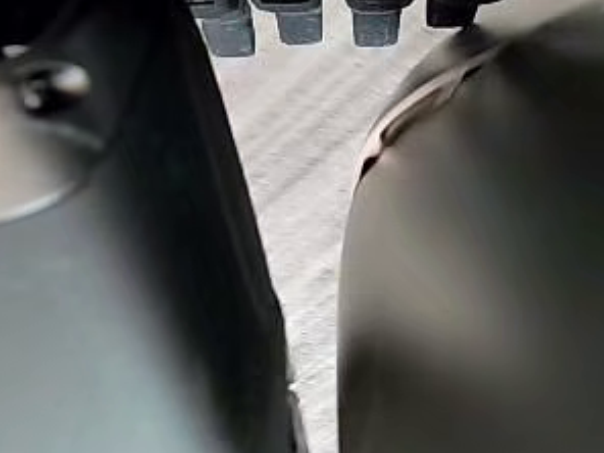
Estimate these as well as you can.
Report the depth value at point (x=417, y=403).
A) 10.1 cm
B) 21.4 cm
A) 10.1 cm
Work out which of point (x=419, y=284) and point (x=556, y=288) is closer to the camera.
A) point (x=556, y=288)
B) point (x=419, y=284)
A) point (x=556, y=288)
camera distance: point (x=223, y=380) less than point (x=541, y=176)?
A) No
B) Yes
B) Yes
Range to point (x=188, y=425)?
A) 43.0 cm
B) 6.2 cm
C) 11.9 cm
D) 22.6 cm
B) 6.2 cm
